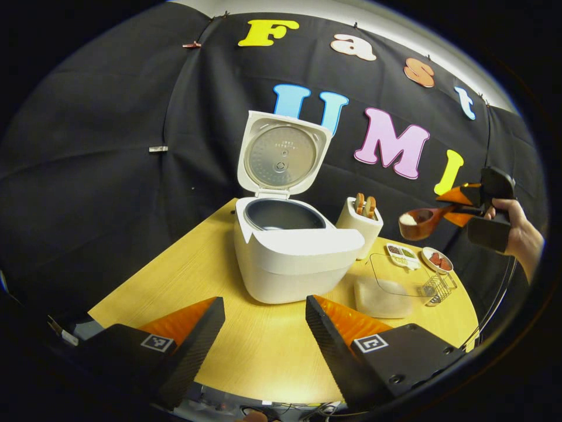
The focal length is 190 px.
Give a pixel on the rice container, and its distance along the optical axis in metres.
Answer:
(384,287), 0.424 metres

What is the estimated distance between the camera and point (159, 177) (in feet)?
2.535

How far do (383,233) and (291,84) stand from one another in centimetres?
88.7

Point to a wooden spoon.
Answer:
[421,220]

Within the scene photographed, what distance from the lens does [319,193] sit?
814mm

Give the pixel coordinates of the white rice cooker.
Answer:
(297, 258)

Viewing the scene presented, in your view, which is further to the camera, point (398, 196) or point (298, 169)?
point (398, 196)

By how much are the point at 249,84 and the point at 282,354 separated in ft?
3.440

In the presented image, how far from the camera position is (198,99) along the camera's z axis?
682 millimetres

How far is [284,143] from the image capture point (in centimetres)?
45.4

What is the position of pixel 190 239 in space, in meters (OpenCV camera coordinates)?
(-0.269, 0.096, 0.507)

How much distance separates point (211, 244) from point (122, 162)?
0.551 metres

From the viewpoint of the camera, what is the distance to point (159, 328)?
0.074 meters

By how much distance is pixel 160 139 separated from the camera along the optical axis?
2.269 feet

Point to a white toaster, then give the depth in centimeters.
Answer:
(360,221), 52.3 centimeters

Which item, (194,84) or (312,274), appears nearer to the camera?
(312,274)

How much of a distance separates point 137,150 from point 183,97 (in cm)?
36.9

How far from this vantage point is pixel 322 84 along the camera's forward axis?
0.629 metres

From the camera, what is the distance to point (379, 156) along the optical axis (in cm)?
71.6

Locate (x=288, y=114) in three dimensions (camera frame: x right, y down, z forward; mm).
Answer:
(43, -472, 712)

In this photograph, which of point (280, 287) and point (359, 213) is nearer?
point (280, 287)
